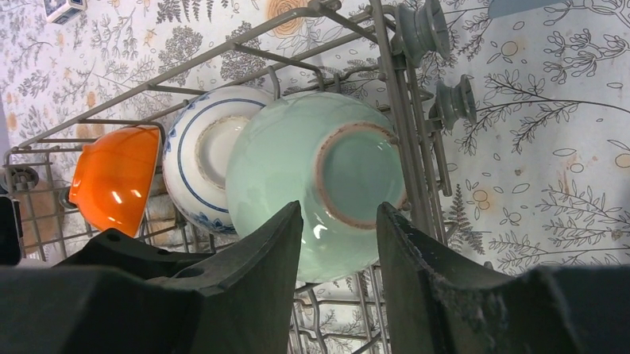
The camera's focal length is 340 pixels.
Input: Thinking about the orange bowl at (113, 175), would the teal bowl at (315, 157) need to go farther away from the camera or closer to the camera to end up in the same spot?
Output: Farther
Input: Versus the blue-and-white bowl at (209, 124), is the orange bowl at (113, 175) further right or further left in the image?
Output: Left
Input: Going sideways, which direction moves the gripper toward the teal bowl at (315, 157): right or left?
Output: Left
